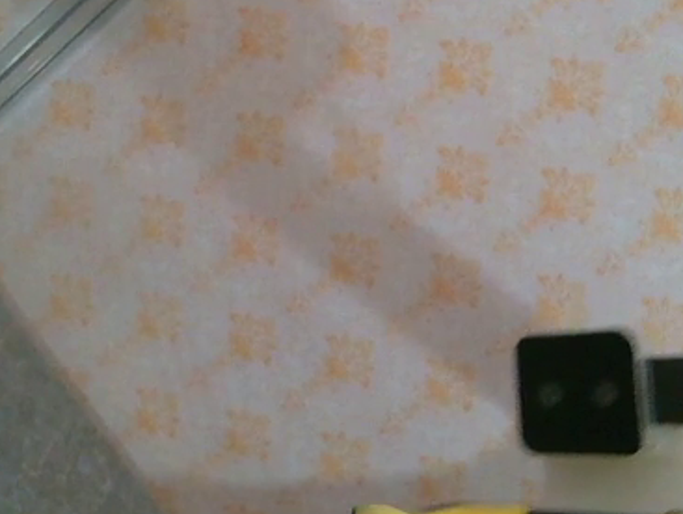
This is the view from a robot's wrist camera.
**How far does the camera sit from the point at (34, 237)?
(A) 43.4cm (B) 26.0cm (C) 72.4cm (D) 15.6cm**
C

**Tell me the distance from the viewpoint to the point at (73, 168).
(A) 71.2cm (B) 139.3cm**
A

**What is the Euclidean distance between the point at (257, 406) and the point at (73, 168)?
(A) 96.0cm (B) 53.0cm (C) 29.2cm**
C

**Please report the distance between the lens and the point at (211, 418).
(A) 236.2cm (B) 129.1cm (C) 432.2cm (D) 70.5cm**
D

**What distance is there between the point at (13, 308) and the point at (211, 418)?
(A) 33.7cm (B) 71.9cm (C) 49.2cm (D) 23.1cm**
D

